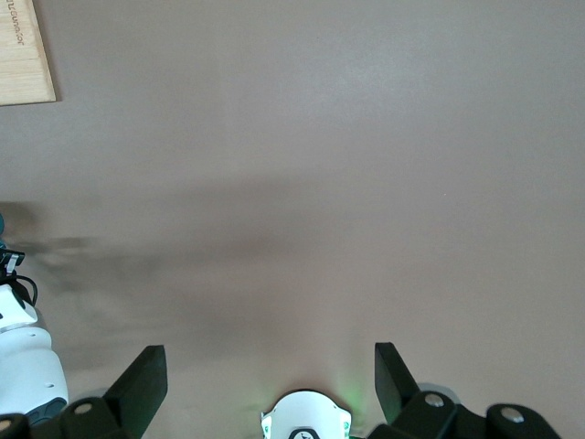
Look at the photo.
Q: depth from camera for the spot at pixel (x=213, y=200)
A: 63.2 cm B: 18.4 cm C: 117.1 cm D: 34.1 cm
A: A: 63.2 cm
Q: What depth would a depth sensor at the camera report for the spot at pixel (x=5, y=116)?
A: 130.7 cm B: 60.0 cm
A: B: 60.0 cm
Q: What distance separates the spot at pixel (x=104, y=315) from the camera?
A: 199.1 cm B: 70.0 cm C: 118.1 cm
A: B: 70.0 cm
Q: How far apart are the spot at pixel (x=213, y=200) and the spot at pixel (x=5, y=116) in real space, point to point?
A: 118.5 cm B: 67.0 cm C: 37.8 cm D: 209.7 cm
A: C: 37.8 cm
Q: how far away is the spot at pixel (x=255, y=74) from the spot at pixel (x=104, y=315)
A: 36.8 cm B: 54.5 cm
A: B: 54.5 cm
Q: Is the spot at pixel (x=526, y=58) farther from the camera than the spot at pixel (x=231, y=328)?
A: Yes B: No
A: B: No
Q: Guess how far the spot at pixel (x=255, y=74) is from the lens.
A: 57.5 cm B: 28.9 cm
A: A: 57.5 cm
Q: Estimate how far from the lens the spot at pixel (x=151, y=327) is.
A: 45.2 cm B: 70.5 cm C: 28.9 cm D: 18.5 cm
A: B: 70.5 cm
